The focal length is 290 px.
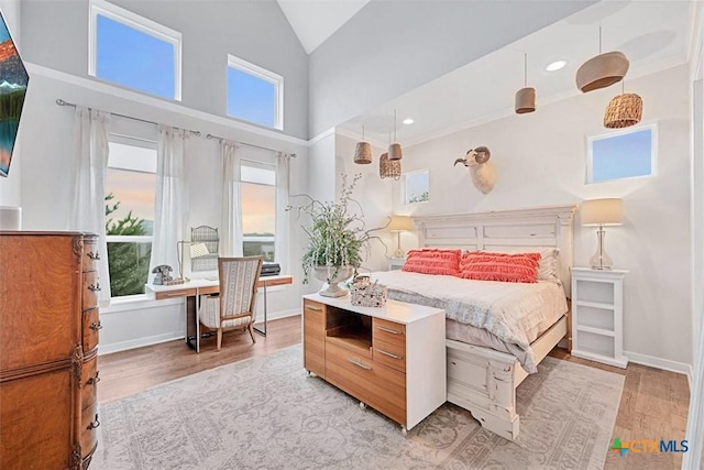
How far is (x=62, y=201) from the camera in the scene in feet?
9.91

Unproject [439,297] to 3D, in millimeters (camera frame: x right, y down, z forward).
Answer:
(676, 485, 2262)

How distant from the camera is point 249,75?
4652 millimetres

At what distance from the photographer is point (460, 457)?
165 cm

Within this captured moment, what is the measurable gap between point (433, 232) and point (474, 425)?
299cm

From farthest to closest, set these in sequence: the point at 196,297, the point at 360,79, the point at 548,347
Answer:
the point at 360,79 > the point at 196,297 > the point at 548,347

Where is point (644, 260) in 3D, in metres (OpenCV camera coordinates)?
(2.87, 0.25, 2.88)

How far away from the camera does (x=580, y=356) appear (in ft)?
9.84

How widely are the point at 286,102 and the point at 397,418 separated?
4771 mm

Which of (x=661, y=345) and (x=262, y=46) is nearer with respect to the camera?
(x=661, y=345)

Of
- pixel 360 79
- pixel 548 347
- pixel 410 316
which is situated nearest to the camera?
pixel 410 316

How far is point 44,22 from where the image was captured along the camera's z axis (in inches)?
116

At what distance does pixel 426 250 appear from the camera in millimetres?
3979

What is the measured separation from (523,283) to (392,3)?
12.2 ft

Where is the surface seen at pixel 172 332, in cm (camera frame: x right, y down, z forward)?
(-225, 123, 366)

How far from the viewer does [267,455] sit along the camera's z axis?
1677 mm

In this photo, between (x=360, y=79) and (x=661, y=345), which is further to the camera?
(x=360, y=79)

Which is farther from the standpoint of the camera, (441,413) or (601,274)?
(601,274)

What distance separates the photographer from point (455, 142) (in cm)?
443

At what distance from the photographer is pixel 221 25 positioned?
4.20 metres

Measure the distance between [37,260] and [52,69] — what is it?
306 centimetres

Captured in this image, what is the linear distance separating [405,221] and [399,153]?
1233 millimetres

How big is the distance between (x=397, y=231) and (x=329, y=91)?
2551mm
